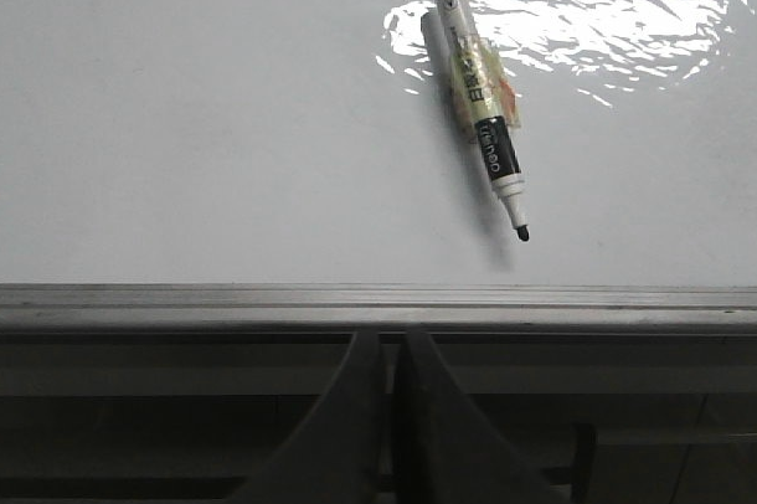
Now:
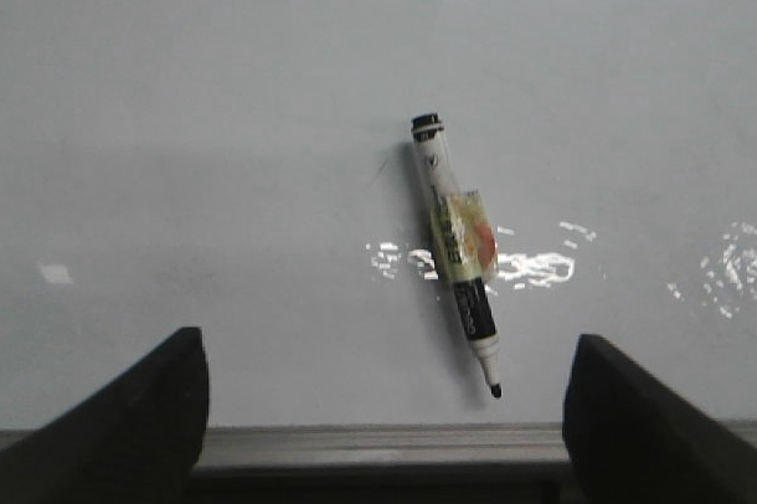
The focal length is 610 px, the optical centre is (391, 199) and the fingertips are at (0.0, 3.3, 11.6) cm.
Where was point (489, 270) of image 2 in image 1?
[509, 118]
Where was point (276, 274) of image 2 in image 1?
[293, 131]
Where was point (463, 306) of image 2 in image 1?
[486, 144]
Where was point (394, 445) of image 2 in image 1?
[412, 303]
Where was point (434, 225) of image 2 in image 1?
[454, 66]
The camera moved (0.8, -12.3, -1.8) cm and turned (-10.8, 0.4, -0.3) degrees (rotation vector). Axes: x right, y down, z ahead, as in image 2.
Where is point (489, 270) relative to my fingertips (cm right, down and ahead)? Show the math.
Same point in image 1: (509, 118)
Lens distortion: small
Corrected for the turn = (509, 118) rotated by (10.8, -0.4, 0.3) degrees = (510, -3)
Parallax in y = -3 - 270 = -273 px
Pixels from centre = -3 - 199 = -202 px
Depth = (focal length * move down - pixels from centre * move ahead) / parallax = (610 * (-12.3) - (-202) * (-1.8)) / (-273) = (-7503 - 363.6) / (-273) = -7866.6 / (-273) = 28.8 cm
Right of the camera = (x - centre x) * depth / focal length = (489 - 391) * 28.8 / 610 = 4.6 cm
Down from the camera = (y - centre y) * depth / focal length = (270 - 199) * 28.8 / 610 = 3.4 cm
From the fingertips = (right, down, depth) - fingertips = (4.6, 3.4, 28.8) - (0.0, 3.3, 11.6) = (4.6, 0.1, 17.2) cm
Is that point where the fingertips would close? no
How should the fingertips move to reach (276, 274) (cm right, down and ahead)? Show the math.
Same point in image 1: (293, 131)
Lens distortion: small
Corrected for the turn = (293, 131) rotated by (10.8, -0.4, 0.3) degrees = (285, 10)
Parallax in y = 10 - 274 = -264 px
Pixels from centre = 10 - 199 = -189 px
Depth = (focal length * move down - pixels from centre * move ahead) / parallax = (610 * (-12.3) - (-189) * (-1.8)) / (-264) = (-7503 - 340.2) / (-264) = -7843.2 / (-264) = 29.7 cm
Right of the camera = (x - centre x) * depth / focal length = (276 - 391) * 29.7 / 610 = -5.6 cm
Down from the camera = (y - centre y) * depth / focal length = (274 - 199) * 29.7 / 610 = 3.7 cm
From the fingertips = (right, down, depth) - fingertips = (-5.6, 3.7, 29.7) - (0.0, 3.3, 11.6) = (-5.6, 0.4, 18.1) cm
Is that point where the fingertips would close? no
